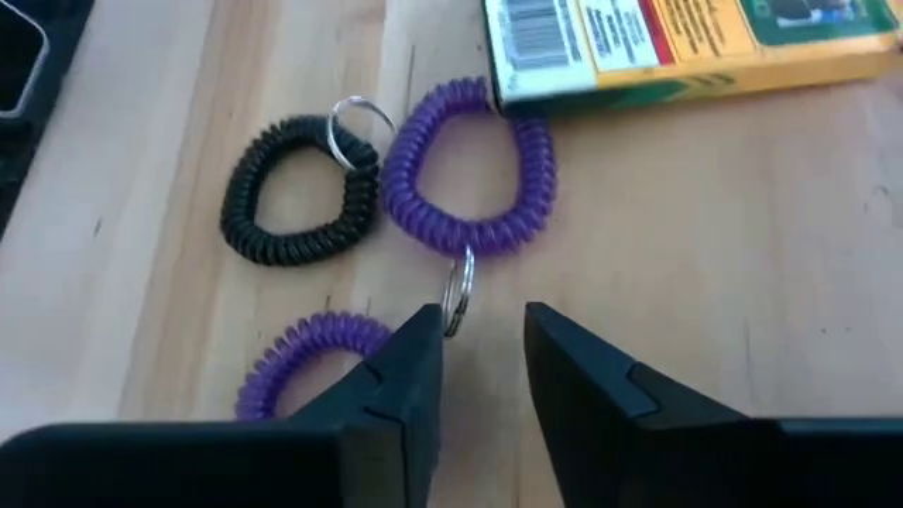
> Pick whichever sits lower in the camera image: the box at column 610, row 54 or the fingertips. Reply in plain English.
In the camera image, the fingertips appear lower than the box at column 610, row 54.
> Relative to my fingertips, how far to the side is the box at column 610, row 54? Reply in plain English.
That's 29 millimeters to the right.
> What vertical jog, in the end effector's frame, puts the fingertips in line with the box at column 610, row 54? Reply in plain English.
You need 62 millimeters up.
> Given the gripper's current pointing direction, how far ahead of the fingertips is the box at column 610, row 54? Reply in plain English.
27 millimeters more.
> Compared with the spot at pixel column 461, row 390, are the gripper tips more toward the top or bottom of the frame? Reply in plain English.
The gripper tips are closer to the top edge than the spot at pixel column 461, row 390.
